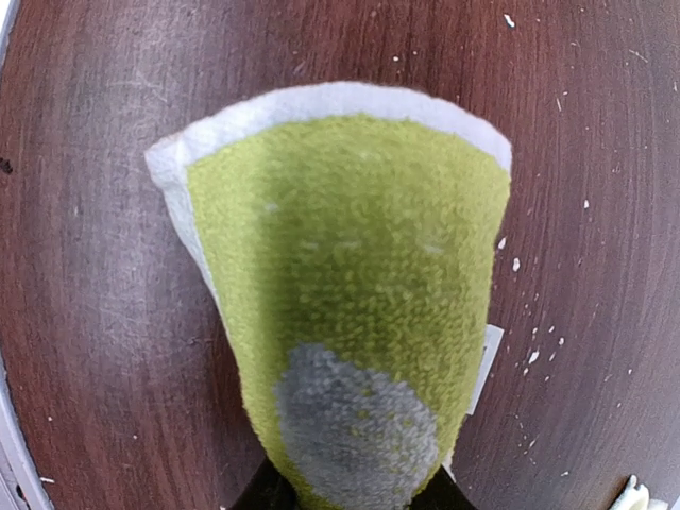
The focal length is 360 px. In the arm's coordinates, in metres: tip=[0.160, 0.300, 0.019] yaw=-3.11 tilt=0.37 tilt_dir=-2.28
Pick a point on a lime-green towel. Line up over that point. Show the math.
Lime-green towel: at (336, 207)
Spot straight below the gripper: (341, 423)
Gap right in the picture ~ -0.008 m
Gap up in the picture ~ 0.065 m
Picture right, in the arm's axes = (cos(yaw), sin(yaw)) = (cos(-3.11), sin(-3.11)) = (-1.000, -0.032)
Picture up, in the arm's axes = (-sin(yaw), cos(yaw)) = (0.032, -1.000)
Move = gap right * picture right + gap up * picture up = -0.008 * (-1.000, -0.032) + 0.065 * (0.032, -1.000) = (0.010, -0.065) m
Goal = tip + move = (0.160, 0.300) + (0.010, -0.065) = (0.170, 0.235) m
Distance to move = sqrt(0.010**2 + (-0.065)**2) = 0.066 m
Already lined up (within 0.02 m)? 0.066 >= 0.02, so no
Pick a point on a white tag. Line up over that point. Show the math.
White tag: at (494, 334)
Spot straight below the gripper: (341, 423)
Gap right in the picture ~ 0.054 m
Gap up in the picture ~ 0.022 m
Picture right, in the arm's axes = (cos(yaw), sin(yaw)) = (cos(-3.11), sin(-3.11)) = (-1.000, -0.032)
Picture up, in the arm's axes = (-sin(yaw), cos(yaw)) = (0.032, -1.000)
Move = gap right * picture right + gap up * picture up = 0.054 * (-1.000, -0.032) + 0.022 * (0.032, -1.000) = (-0.053, -0.024) m
Goal = tip + move = (0.160, 0.300) + (-0.053, -0.024) = (0.107, 0.276) m
Distance to move = sqrt((-0.053)**2 + (-0.024)**2) = 0.058 m
Already lined up (within 0.02 m)? 0.058 >= 0.02, so no
